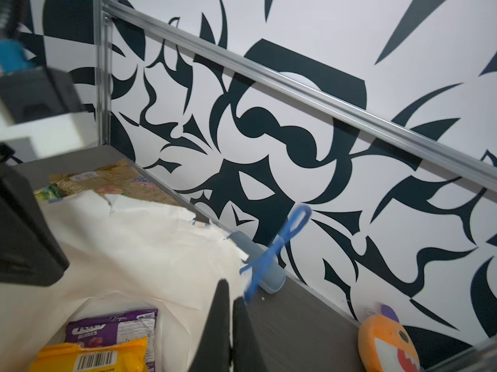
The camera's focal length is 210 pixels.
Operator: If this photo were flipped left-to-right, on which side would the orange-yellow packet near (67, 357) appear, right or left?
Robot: right
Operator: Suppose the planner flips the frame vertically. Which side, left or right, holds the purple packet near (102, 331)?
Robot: left
